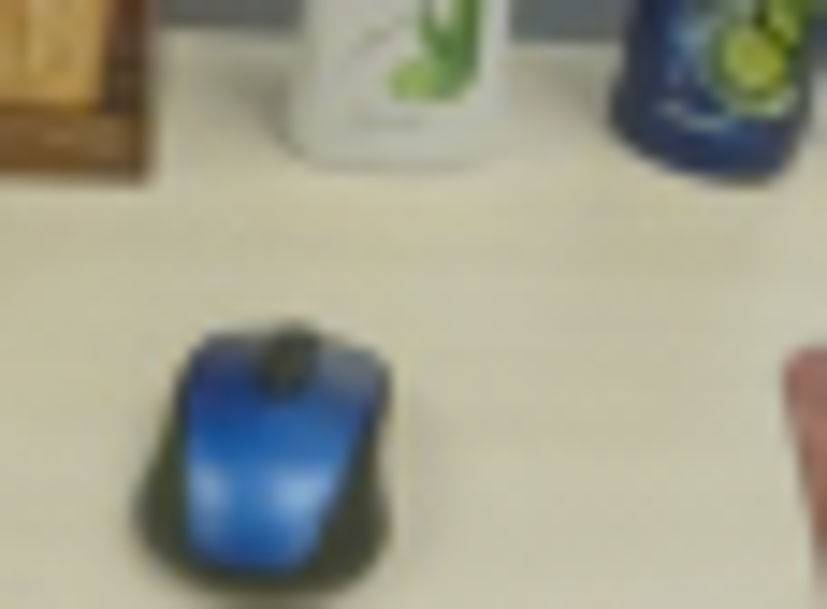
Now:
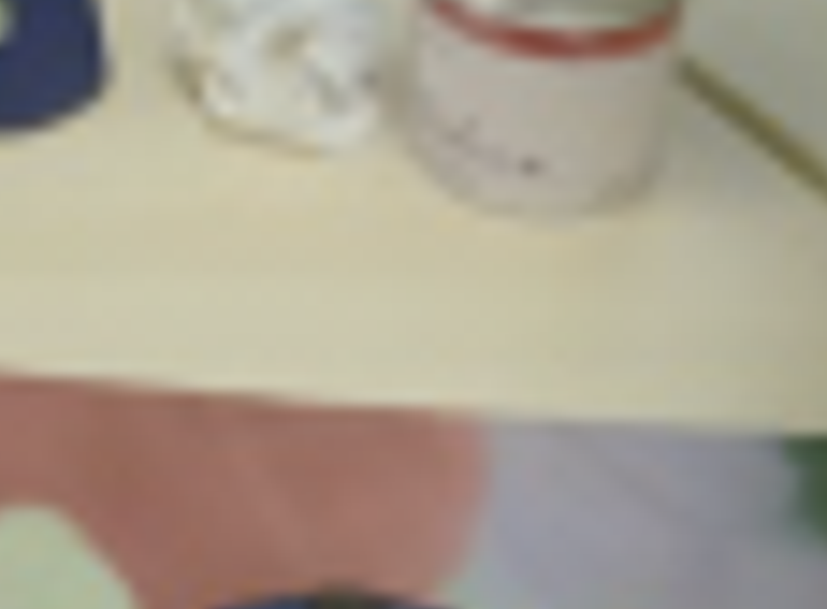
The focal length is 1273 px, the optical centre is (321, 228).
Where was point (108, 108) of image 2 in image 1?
[805, 168]
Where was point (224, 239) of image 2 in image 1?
out of view
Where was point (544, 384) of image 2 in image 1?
out of view
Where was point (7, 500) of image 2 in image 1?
out of view
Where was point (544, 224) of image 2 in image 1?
out of view
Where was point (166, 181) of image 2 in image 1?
out of view
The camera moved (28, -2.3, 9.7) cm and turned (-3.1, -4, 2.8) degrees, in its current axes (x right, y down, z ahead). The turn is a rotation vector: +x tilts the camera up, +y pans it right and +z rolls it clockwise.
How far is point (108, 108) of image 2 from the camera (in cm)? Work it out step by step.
Same point in image 1: (805, 168)
Lens distortion: too large to triangulate
Estimated depth ≈ 36.4 cm
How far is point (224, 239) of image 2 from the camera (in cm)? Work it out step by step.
Same point in image 1: out of view, so can't triangulate
Estimated depth ≈ 32.0 cm
